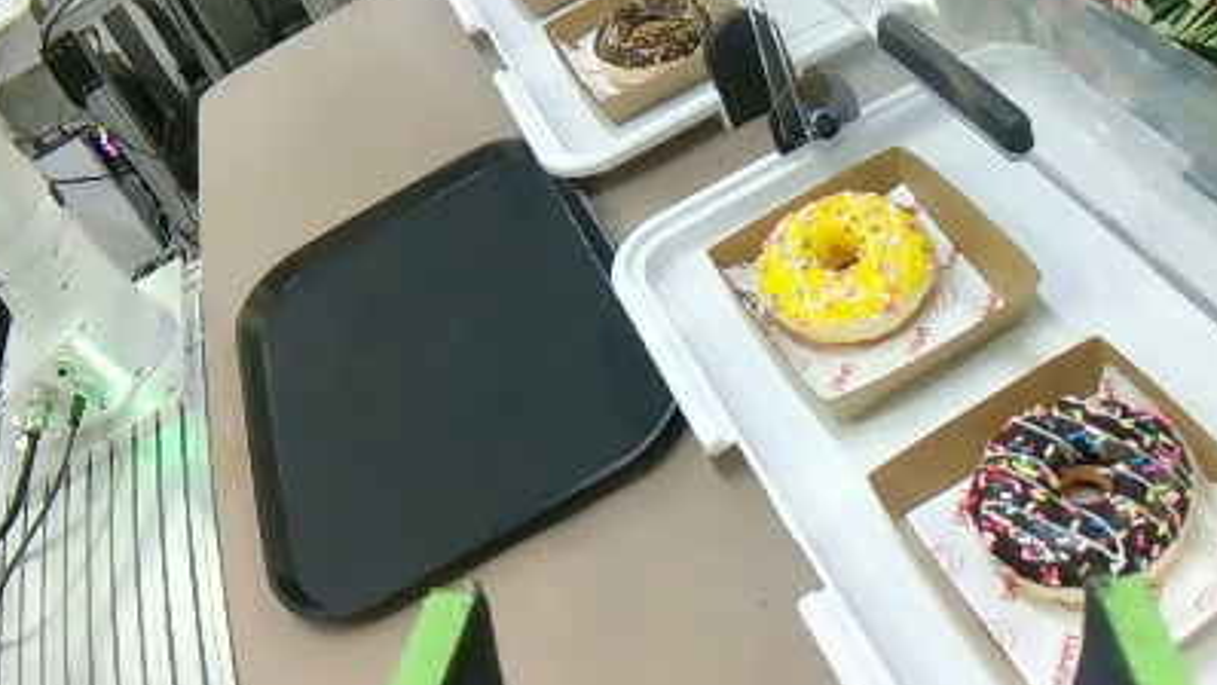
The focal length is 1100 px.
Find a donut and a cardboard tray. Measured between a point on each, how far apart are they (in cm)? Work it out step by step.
Donut: pixel (848, 261), depth ≈ 58.5 cm
Cardboard tray: pixel (976, 236), depth ≈ 56.8 cm
Gap across the image ≈ 6.7 cm
Depth gap = 58.5 - 56.8 = 1.7 cm
Straight-line distance = sqrt(gap across the image^2 + depth gap^2) = sqrt(6.7^2 + 1.7^2) = 6.9 cm
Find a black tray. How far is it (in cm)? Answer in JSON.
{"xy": [447, 374], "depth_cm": 65.3}
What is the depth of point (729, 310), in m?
0.609
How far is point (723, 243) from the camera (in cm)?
63.7
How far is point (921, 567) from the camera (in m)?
0.468
